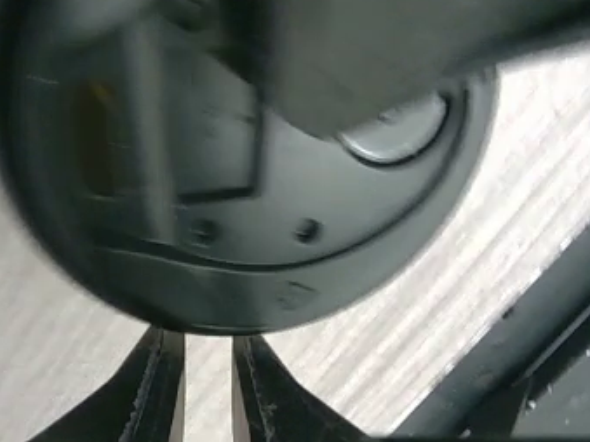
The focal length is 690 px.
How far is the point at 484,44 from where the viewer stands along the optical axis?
0.08 m

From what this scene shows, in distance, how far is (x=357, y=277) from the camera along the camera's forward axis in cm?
11.7

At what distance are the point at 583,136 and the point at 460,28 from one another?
18.2 centimetres

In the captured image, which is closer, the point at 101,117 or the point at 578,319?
the point at 101,117

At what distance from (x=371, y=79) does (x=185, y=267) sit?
0.04 m

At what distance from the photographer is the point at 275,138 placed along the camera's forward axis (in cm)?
10.2

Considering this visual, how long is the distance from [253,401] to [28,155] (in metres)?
0.05

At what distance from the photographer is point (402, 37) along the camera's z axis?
0.08 meters

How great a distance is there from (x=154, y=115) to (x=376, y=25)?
37 millimetres

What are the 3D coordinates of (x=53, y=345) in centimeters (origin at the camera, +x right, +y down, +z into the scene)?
(-8.2, 4.2, 22.2)

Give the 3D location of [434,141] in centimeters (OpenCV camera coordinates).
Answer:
(2.1, -1.2, 11.1)

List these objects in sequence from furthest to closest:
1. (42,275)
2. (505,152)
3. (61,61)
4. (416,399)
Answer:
(416,399) → (505,152) → (42,275) → (61,61)

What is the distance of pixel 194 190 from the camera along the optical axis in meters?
0.10

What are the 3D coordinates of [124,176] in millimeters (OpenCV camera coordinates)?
(-26, -7, 101)

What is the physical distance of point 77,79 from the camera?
9.4 cm

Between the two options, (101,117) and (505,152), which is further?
(505,152)

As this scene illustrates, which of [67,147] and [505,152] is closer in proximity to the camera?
[67,147]

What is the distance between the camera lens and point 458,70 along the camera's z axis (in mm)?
81

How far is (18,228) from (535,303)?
19.4cm

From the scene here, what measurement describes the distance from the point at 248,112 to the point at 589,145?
0.578ft

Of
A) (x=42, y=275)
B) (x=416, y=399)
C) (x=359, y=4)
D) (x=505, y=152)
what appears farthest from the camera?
(x=416, y=399)

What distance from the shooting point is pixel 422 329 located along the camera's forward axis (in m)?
0.25

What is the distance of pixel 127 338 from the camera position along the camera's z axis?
0.23m
